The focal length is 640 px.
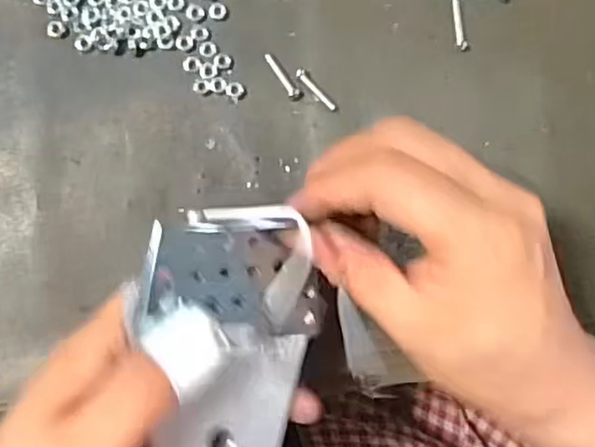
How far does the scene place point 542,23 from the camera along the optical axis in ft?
0.96

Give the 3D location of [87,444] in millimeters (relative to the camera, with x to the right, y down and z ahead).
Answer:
(-59, 62, 185)

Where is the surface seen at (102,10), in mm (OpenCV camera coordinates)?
(-83, -91, 269)

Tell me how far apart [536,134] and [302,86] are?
108 mm

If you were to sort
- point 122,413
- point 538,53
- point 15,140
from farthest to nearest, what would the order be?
point 538,53, point 15,140, point 122,413

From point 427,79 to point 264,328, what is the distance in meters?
0.13

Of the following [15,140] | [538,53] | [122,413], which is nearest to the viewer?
[122,413]

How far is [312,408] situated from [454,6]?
0.18 metres

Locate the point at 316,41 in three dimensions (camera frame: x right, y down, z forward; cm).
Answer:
(0.8, -8.1, 28.1)

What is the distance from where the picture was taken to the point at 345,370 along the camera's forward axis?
0.855ft

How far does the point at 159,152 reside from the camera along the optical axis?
27.3cm

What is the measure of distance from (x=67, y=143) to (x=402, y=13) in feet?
0.51

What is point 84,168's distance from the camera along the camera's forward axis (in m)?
0.27

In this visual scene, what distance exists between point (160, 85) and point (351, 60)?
0.277 feet

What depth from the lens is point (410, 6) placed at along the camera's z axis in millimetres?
285

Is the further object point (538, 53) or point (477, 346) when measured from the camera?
point (538, 53)

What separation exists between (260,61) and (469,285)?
5.43 inches

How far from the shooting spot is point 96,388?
0.635ft

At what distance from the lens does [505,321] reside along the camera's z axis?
19.8 centimetres

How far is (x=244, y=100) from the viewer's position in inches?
10.91

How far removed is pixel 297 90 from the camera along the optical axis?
0.913 feet

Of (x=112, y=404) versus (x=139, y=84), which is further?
(x=139, y=84)

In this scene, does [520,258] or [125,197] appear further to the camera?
[125,197]
